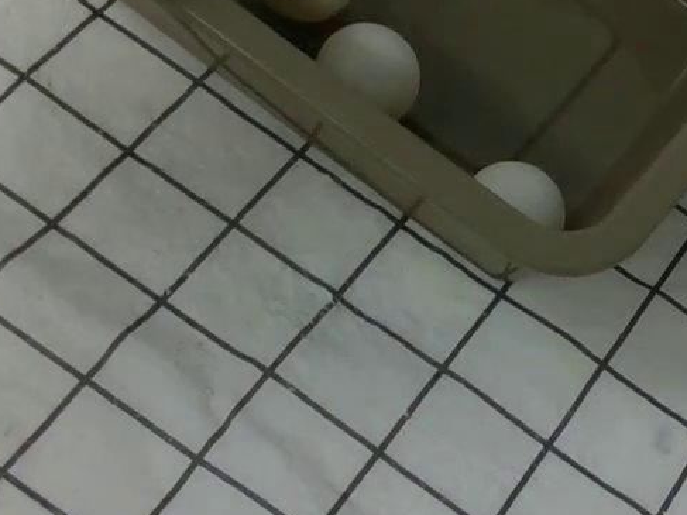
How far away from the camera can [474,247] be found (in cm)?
48.7

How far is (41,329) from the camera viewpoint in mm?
472

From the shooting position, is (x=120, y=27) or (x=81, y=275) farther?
(x=120, y=27)

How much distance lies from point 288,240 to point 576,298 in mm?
113

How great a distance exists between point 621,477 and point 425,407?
78mm

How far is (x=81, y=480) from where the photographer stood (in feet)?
1.48

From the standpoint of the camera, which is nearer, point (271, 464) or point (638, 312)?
point (271, 464)

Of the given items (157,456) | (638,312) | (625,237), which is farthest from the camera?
(638,312)

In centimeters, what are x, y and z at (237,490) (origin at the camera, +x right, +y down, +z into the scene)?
(-3.6, 8.1, 45.3)

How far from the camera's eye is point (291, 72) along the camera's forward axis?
0.42 meters

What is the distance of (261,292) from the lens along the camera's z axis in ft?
1.59

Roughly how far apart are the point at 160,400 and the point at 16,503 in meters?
0.06

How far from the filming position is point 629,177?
0.49 m

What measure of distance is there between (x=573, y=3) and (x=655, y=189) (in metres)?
0.16

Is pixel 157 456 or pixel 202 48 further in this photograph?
pixel 202 48

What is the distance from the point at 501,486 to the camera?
461mm

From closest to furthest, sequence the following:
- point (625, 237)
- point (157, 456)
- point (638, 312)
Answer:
point (625, 237) < point (157, 456) < point (638, 312)

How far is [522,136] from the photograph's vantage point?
1.707 ft

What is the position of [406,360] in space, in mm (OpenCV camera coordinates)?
(23, 38, 479)

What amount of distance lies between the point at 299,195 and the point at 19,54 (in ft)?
0.39

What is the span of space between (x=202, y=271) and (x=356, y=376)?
0.226ft

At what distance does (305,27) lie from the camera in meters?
0.53

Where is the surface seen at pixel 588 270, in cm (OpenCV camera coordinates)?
(7.8, 0.4, 40.4)
